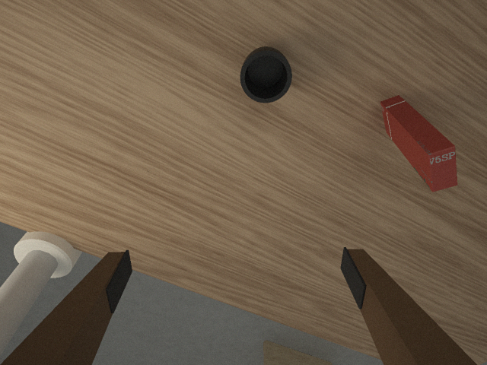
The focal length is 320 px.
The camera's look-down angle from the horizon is 55°.
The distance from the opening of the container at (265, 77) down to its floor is 30 mm.
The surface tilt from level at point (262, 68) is 0°.
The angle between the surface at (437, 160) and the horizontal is 0°.
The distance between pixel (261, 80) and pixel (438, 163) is 190 mm.
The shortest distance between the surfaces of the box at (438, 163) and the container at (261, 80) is 111 mm.
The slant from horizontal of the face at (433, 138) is 90°.
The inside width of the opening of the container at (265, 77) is 42 mm.
